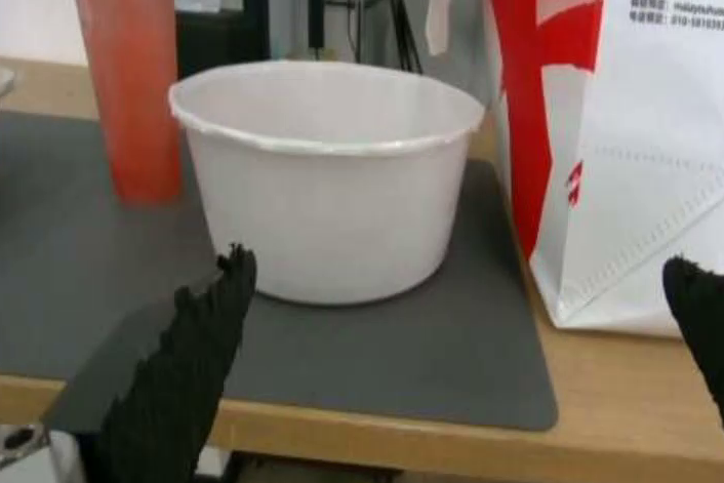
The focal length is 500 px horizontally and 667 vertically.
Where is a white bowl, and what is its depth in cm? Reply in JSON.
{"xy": [329, 164], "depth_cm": 28.9}
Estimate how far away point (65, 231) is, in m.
0.418
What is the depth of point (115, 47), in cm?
39.3
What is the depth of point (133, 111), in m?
0.415
